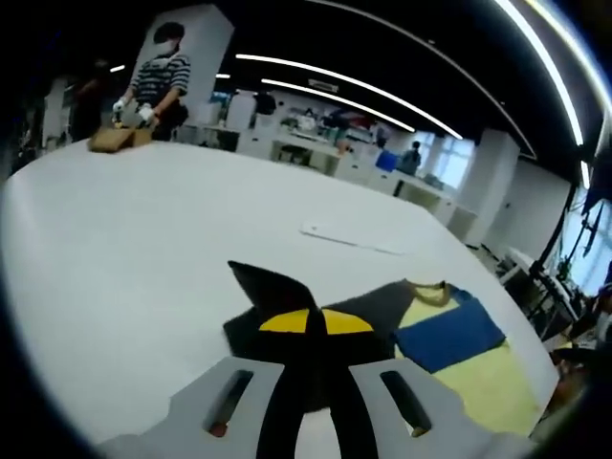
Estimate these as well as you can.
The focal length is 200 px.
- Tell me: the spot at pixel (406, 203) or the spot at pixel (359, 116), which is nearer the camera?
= spot at pixel (406, 203)
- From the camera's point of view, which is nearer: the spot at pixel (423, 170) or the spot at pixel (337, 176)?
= spot at pixel (337, 176)
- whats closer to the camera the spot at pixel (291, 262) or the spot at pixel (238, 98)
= spot at pixel (291, 262)
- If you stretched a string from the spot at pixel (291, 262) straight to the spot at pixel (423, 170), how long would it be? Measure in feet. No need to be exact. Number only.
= 19
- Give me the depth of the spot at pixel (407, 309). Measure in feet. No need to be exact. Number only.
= 1
